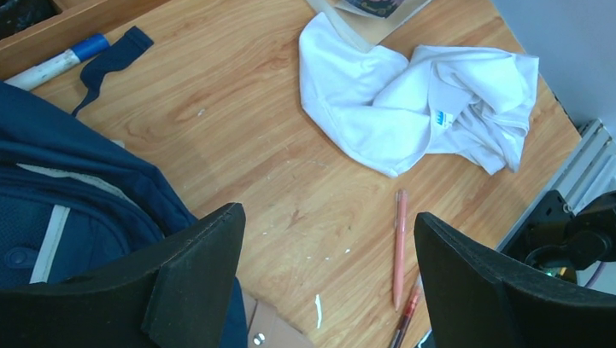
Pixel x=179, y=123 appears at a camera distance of 381 mm.
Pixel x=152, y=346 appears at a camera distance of 78 mm.
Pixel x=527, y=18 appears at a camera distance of 641 mm.
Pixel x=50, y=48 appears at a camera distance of 334 mm.
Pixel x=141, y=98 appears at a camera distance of 372 mm.
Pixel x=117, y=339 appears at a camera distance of 65 mm.
